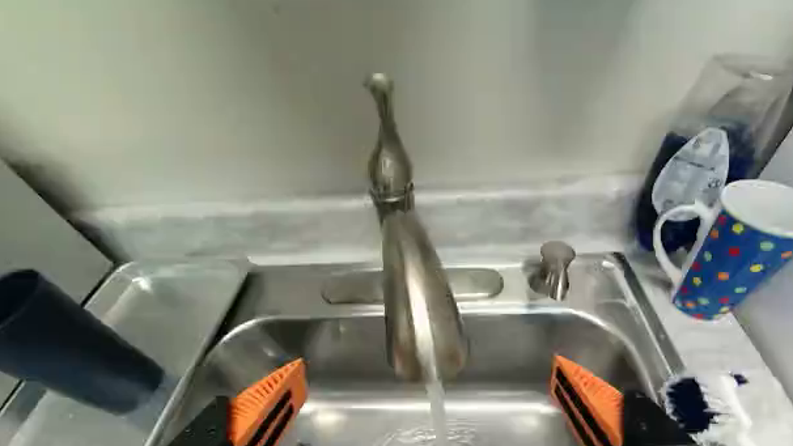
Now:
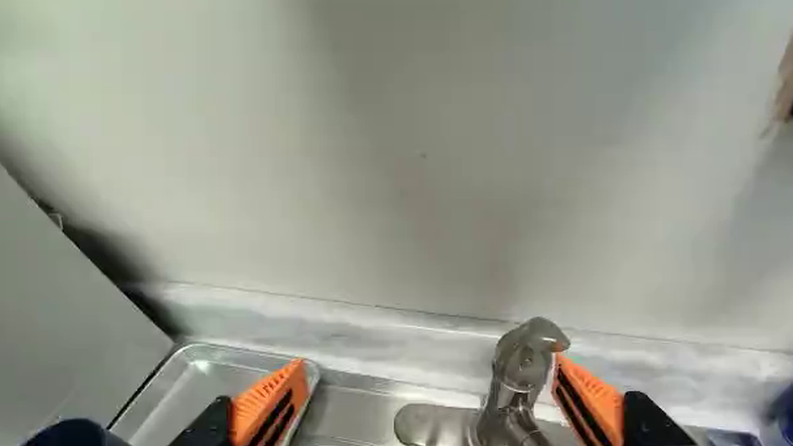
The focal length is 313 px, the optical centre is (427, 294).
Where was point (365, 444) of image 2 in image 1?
[296, 310]
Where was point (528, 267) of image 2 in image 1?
[397, 119]
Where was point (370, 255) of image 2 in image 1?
[264, 134]
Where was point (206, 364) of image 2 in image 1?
[146, 280]
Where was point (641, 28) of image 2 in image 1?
out of view
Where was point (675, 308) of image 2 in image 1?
[527, 140]
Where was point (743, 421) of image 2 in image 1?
[612, 243]
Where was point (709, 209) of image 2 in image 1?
[513, 26]
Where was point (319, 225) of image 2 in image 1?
[211, 108]
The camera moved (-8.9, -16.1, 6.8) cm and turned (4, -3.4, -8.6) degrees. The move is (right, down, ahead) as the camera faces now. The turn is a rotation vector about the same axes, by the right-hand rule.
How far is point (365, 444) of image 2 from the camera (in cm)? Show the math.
Same point in image 1: (296, 310)
Lens distortion: small
Corrected for the turn = (296, 310) rotated by (-4, 3.4, 8.6) degrees = (314, 313)
Shift in y = 313 - 444 = -131 px
Pixels from centre = 313 - 294 = 19 px
Depth = (focal length * move down - pixels from centre * move ahead) / shift = (313 * (-16.1) - 19 * 6.8) / (-131) = (-5039.3 - 129.2) / (-131) = -5168.5 / (-131) = 39.5 cm
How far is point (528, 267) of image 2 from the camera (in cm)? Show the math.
Same point in image 1: (397, 119)
Lens distortion: small
Corrected for the turn = (397, 119) rotated by (-4, 3.4, 8.6) degrees = (440, 146)
Shift in y = 146 - 267 = -121 px
Pixels from centre = 146 - 294 = -148 px
Depth = (focal length * move down - pixels from centre * move ahead) / shift = (313 * (-16.1) - (-148) * 6.8) / (-121) = (-5039.3 - (-1006.4)) / (-121) = -4032.9 / (-121) = 33.3 cm
